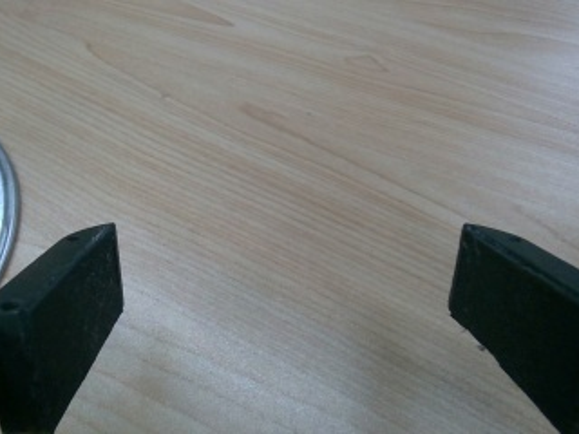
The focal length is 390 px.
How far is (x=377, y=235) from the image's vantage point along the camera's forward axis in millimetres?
146

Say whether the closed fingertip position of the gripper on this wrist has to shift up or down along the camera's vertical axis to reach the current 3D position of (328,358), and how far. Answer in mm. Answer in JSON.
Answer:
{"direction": "down", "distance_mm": 37}

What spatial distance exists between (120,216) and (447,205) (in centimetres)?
12.4

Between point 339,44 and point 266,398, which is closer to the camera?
point 266,398

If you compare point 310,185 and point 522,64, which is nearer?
point 310,185

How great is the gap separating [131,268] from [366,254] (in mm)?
82

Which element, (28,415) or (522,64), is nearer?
(28,415)

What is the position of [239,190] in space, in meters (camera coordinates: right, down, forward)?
(-0.019, -0.010, 0.151)

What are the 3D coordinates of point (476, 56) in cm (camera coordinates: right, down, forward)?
(9.5, -8.2, 21.0)

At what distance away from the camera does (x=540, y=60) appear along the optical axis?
21.3 centimetres

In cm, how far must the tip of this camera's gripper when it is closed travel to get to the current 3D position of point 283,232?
3.0

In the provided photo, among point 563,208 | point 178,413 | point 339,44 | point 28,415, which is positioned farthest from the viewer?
point 339,44

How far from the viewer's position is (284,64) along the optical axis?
0.194m

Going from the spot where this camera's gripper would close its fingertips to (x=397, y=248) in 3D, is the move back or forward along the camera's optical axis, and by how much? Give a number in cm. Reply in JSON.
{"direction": "forward", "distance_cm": 3.2}

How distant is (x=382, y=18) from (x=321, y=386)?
19.6cm

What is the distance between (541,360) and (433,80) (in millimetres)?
155

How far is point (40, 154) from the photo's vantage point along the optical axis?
0.151m

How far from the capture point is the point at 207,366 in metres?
0.116

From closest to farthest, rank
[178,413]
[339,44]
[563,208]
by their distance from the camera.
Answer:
[178,413] < [563,208] < [339,44]

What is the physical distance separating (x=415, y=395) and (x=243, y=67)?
15.6 centimetres

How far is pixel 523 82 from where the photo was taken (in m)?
0.202

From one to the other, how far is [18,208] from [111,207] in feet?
0.111

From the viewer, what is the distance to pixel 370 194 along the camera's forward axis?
0.513 feet

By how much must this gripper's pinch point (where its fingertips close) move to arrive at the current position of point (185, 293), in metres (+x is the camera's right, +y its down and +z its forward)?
(-0.032, 0.019, 0.014)

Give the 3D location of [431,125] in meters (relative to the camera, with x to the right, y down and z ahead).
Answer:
(0.062, -0.040, 0.180)

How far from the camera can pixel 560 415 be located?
7.2cm

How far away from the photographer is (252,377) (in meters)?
0.116
